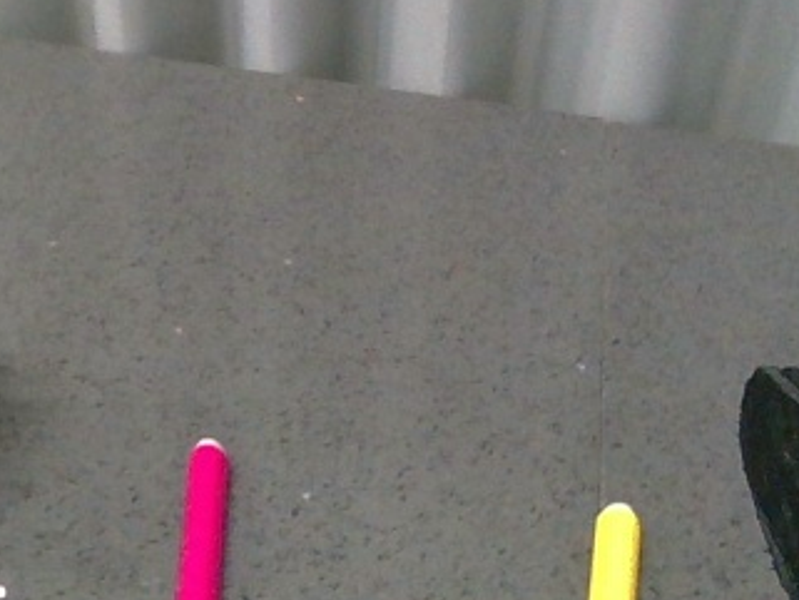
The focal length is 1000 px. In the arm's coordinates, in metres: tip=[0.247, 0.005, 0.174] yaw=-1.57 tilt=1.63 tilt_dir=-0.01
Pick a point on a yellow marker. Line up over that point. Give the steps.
Yellow marker: at (616, 571)
Going straight down, the gripper lands: below the picture
Error right in the picture ≈ 0.109 m
Error up in the picture ≈ 0.166 m
Picture right, in the arm's axes = (cos(yaw), sin(yaw)) = (cos(-1.57), sin(-1.57)) = (0.001, -1.000)
Picture up, in the arm's axes = (-sin(yaw), cos(yaw)) = (1.000, 0.001)
Move = error right × picture right + error up × picture up = 0.109 × (0.001, -1.000) + 0.166 × (1.000, 0.001) = (0.166, -0.109) m
Goal = tip + move = (0.247, 0.005) + (0.166, -0.109) = (0.413, -0.104) m
Length of the move = √(0.166² + (-0.109)²) = 0.199 m
Lined up before the move (within 0.02 m)? 0.199 ≥ 0.02, so no
